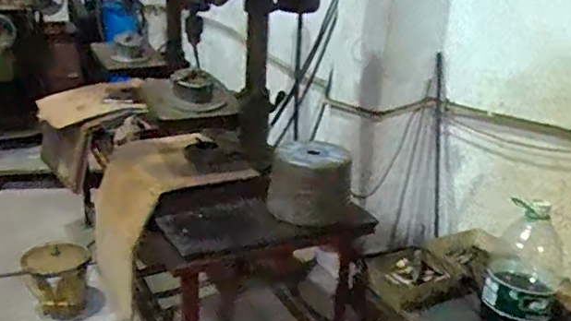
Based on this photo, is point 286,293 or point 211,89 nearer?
point 211,89

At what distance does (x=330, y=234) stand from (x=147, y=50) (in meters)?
1.29

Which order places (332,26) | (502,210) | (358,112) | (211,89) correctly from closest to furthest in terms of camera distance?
1. (211,89)
2. (502,210)
3. (358,112)
4. (332,26)

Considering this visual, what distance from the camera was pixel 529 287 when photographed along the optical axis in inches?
59.81

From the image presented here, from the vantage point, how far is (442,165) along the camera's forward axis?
7.335 feet

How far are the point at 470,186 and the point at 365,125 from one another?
472mm

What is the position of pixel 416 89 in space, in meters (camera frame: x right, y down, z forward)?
(0.517, -0.280, 2.252)

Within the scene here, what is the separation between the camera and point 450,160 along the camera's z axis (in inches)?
87.36

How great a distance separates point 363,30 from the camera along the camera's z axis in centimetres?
223.8

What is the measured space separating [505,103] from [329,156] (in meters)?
0.71

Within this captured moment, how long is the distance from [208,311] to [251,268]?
268mm

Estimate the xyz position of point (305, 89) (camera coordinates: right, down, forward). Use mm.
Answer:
(96, -349, 2748)

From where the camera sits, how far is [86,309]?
224.5 cm

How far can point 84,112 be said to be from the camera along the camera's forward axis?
2.19 m

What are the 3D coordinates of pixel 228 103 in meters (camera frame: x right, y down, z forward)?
(-0.190, -0.190, 1.873)

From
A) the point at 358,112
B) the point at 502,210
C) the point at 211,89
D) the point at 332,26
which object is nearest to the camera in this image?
the point at 211,89

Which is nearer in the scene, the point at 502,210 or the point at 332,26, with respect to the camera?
the point at 502,210

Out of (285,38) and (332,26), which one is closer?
(285,38)

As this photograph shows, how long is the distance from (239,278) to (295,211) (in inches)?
29.98

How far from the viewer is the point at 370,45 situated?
2.19 m

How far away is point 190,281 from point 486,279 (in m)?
1.20

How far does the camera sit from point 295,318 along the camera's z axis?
7.753 ft

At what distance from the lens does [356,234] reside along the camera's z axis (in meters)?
1.71
